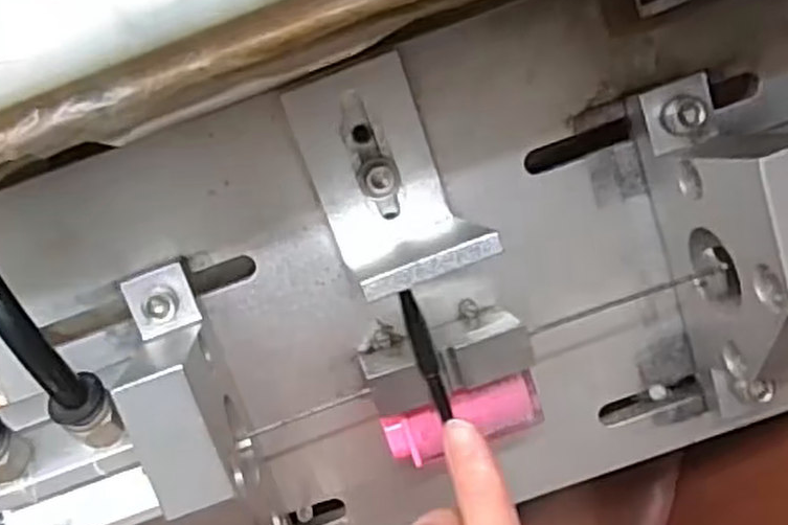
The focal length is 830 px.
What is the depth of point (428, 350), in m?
0.236
